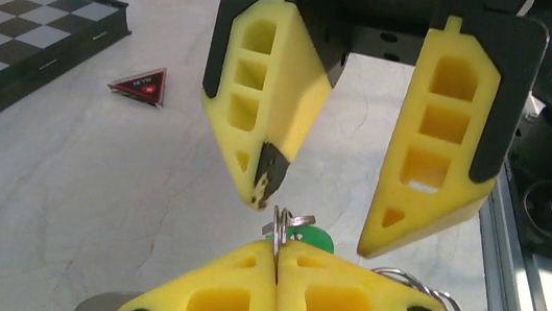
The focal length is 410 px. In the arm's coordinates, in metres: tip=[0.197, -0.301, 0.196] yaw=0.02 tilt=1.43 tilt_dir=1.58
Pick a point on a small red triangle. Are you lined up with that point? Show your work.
Small red triangle: at (146, 87)
Going straight down, the gripper lands: below the image
Error right in the image ~ -0.125 m
Error up in the image ~ 0.321 m
Image right, in the arm's axes = (cos(yaw), sin(yaw)) = (cos(0.02), sin(0.02)) = (1.000, 0.020)
Image up, in the arm's axes = (-sin(yaw), cos(yaw)) = (-0.020, 1.000)
Move = error right * image right + error up * image up = -0.125 * (1.000, 0.020) + 0.321 * (-0.020, 1.000) = (-0.131, 0.319) m
Goal = tip + move = (0.197, -0.301) + (-0.131, 0.319) = (0.066, 0.018) m
Length of the move = sqrt((-0.131)**2 + 0.319**2) = 0.345 m
Lined up (within 0.02 m)? 0.345 >= 0.02, so no
